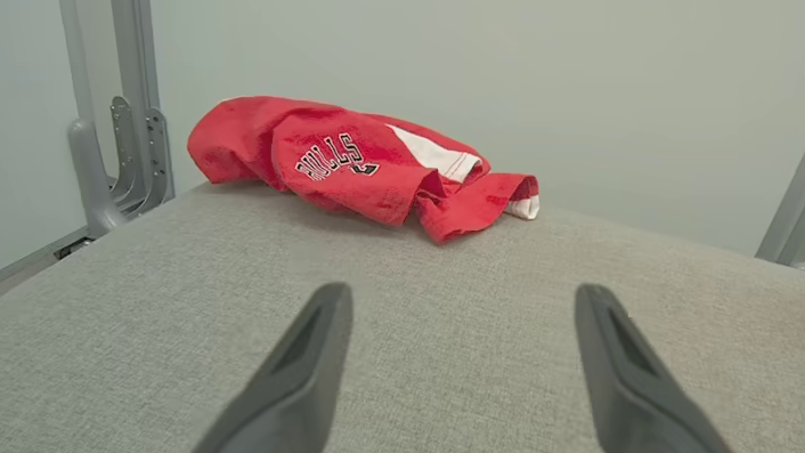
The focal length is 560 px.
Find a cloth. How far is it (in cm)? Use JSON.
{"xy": [362, 162], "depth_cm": 41.7}
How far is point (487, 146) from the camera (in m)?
0.732
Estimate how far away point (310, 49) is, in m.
0.726
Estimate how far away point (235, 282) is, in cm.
32.7
